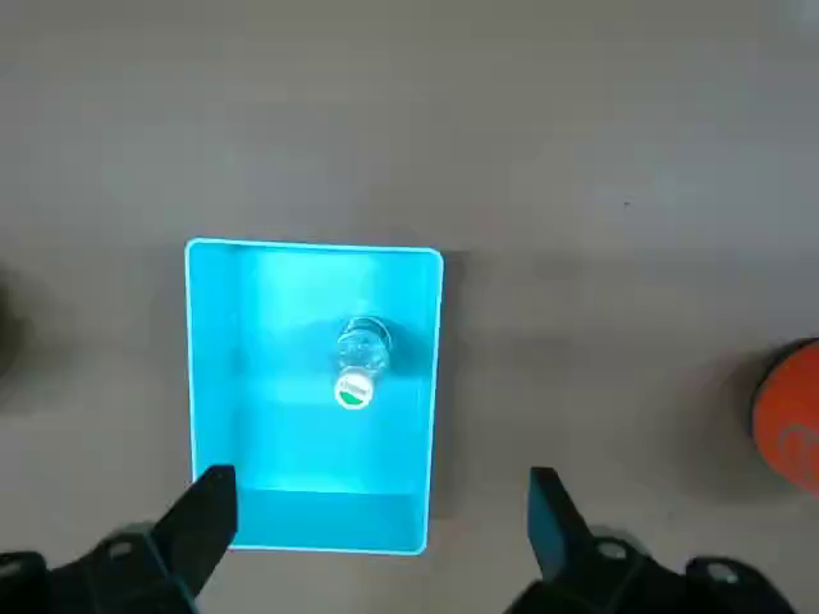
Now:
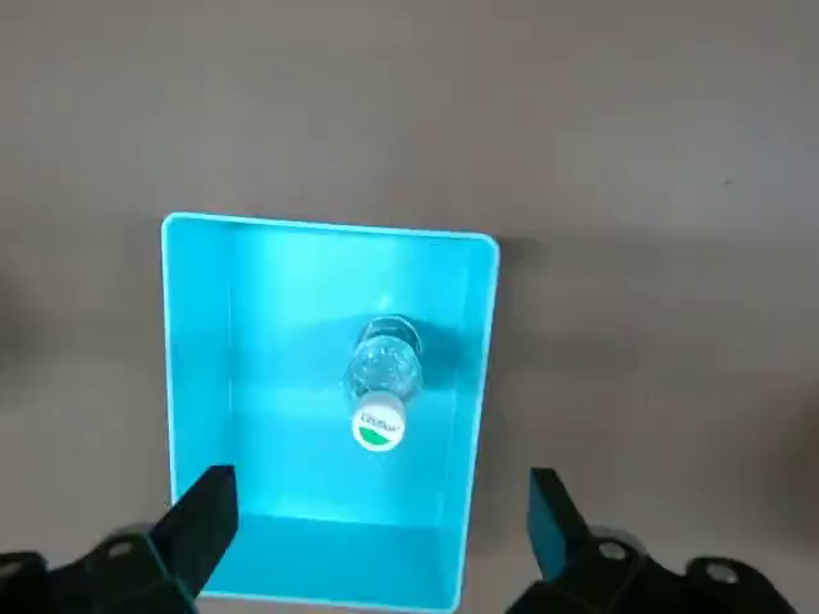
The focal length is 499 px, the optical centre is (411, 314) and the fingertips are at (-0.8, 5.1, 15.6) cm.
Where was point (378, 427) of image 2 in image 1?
[352, 391]
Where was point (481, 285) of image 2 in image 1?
[431, 289]
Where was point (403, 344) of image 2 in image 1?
[374, 336]
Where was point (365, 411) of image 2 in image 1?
[343, 379]
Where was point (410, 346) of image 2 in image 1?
[379, 337]
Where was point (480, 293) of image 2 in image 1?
[430, 295]
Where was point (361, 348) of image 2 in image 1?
[341, 339]
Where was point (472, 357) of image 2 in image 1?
[425, 346]
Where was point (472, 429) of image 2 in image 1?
[430, 409]
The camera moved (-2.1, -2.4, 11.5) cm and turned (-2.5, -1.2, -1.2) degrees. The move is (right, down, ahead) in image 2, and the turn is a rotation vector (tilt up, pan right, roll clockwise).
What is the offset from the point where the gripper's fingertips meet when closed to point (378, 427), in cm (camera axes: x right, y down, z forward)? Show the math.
Same point in image 1: (352, 391)
Lens distortion: small
With the camera's turn undone = (352, 391) rotated by (2.5, 1.2, 1.2) degrees = (362, 368)
Parallax in y = 368 - 427 = -59 px
Pixels from centre = 368 - 314 = 54 px
Depth = (focal length * move down - pixels from centre * move ahead) / parallax = (499 * (-2.4) - 54 * 11.5) / (-59) = (-1197.6 - 621) / (-59) = -1818.6 / (-59) = 30.8 cm
Right of the camera = (x - centre x) * depth / focal length = (378 - 411) * 30.8 / 499 = -2.0 cm
Down from the camera = (y - centre y) * depth / focal length = (427 - 314) * 30.8 / 499 = 7.0 cm
Offset = (right, down, depth) - fingertips = (-2.0, 7.0, 30.8) - (-0.8, 5.1, 15.6) = (-1.2, 1.9, 15.2) cm
Between the fingers? no
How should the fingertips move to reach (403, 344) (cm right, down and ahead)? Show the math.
Same point in image 1: (374, 336)
Lens distortion: small
With the camera's turn undone = (374, 336) rotated by (2.5, 1.2, 1.2) degrees = (384, 314)
Parallax in y = 314 - 344 = -30 px
Pixels from centre = 314 - 314 = 0 px
Depth = (focal length * move down - pixels from centre * move ahead) / parallax = (499 * (-2.4) - 0 * 11.5) / (-30) = (-1197.6 - 0) / (-30) = -1197.6 / (-30) = 39.9 cm
Right of the camera = (x - centre x) * depth / focal length = (403 - 411) * 39.9 / 499 = -0.6 cm
Down from the camera = (y - centre y) * depth / focal length = (344 - 314) * 39.9 / 499 = 2.4 cm
Offset = (right, down, depth) - fingertips = (-0.6, 2.4, 39.9) - (-0.8, 5.1, 15.6) = (0.2, -2.7, 24.3) cm
Between the fingers? no
